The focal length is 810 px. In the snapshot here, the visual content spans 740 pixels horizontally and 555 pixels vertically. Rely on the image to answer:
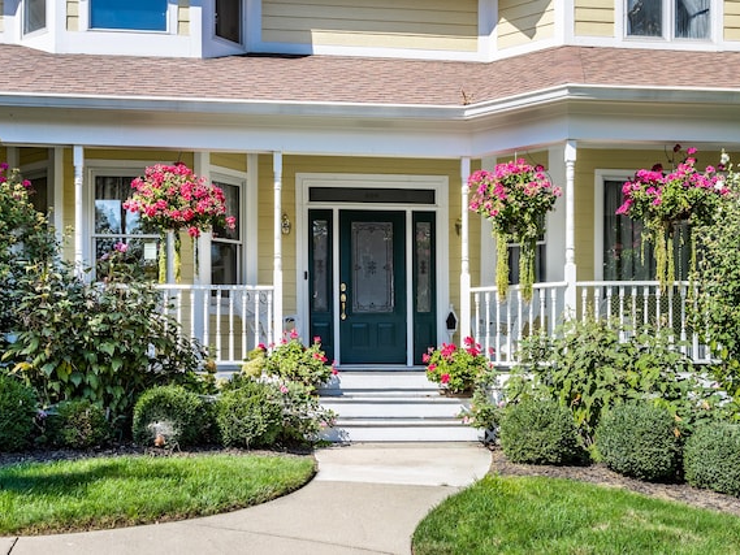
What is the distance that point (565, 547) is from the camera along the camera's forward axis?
14.9ft

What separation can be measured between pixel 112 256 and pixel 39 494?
293 cm

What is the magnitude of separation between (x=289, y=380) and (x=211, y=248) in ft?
8.18

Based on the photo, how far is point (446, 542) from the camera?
463cm

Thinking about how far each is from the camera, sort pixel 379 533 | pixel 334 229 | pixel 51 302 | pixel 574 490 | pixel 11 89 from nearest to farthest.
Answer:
pixel 379 533, pixel 574 490, pixel 51 302, pixel 11 89, pixel 334 229

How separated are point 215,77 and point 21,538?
638 centimetres

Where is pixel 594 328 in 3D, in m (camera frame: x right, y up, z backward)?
(2.03, -0.46, -7.30)

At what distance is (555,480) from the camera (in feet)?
20.1

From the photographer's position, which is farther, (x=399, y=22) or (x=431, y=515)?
(x=399, y=22)

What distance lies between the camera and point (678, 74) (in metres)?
9.35

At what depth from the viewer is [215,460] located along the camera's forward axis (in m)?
6.36

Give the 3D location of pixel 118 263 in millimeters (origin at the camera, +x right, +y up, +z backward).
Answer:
(-2382, 136, -7647)

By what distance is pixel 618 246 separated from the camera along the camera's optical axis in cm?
1018

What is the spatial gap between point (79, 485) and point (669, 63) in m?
8.17

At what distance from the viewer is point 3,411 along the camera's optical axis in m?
6.56

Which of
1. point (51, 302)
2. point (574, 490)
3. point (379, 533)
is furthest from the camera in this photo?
point (51, 302)

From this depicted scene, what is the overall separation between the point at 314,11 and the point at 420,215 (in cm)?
309

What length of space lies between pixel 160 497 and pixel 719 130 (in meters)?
6.98

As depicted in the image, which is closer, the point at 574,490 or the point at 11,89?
the point at 574,490

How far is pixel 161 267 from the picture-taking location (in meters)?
8.91

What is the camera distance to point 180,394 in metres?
6.94

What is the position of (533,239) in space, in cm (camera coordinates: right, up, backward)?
(174, 40, -858)
